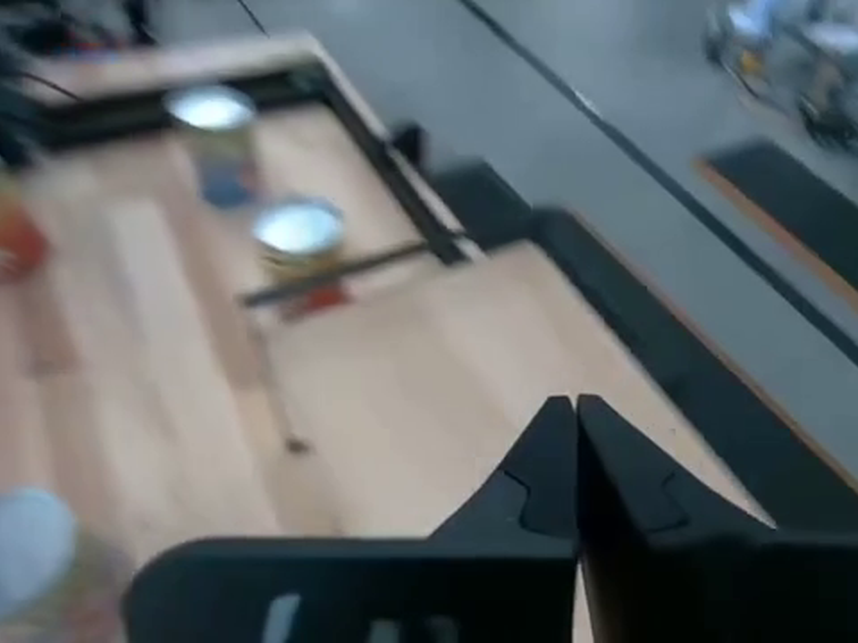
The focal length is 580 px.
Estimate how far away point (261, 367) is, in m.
0.499
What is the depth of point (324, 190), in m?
0.648
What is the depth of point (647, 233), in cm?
196.3
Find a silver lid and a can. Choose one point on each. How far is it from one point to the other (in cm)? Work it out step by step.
Silver lid: at (299, 229), depth ≈ 47.2 cm
Can: at (211, 109), depth ≈ 55.4 cm
Difference across the image ≈ 17.4 cm
Depth difference = 55.4 - 47.2 = 8.2 cm
Distance = √(difference across the image² + depth difference²) = √(17.4² + 8.2²) = 19.2 cm
